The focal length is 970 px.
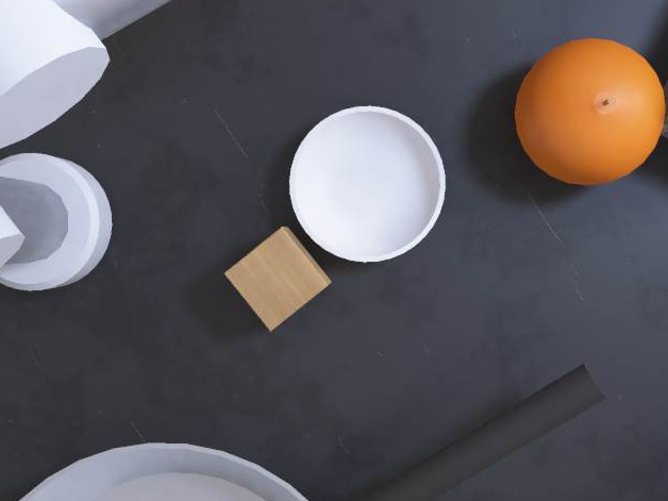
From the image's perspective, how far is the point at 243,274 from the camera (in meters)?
0.546

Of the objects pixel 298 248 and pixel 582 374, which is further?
pixel 298 248

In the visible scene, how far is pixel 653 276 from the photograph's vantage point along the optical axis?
1.897 feet

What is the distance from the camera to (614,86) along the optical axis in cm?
50.5

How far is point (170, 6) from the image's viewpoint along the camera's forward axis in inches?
23.13

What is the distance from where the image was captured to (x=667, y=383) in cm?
57.9

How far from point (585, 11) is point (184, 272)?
28.8 centimetres

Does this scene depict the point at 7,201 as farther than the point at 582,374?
No

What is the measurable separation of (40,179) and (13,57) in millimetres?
240

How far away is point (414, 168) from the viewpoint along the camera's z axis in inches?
22.71

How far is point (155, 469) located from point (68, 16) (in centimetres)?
31.9

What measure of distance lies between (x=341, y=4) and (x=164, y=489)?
1.028 ft

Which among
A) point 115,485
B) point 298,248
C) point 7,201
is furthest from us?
point 115,485

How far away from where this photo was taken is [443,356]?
58.4cm

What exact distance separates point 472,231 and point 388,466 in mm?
151

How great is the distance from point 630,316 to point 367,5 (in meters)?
0.245

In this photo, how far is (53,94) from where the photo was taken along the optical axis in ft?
1.179

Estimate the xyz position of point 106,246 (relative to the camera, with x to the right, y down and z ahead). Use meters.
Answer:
(-0.138, -0.003, 0.585)

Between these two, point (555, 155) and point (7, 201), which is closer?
point (7, 201)

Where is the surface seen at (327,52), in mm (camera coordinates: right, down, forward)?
(-4, -120, 584)

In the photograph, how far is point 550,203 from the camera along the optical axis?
22.84 inches

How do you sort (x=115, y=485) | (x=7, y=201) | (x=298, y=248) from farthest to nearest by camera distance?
(x=115, y=485), (x=298, y=248), (x=7, y=201)

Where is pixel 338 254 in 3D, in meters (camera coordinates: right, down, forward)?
(0.003, 0.002, 0.563)
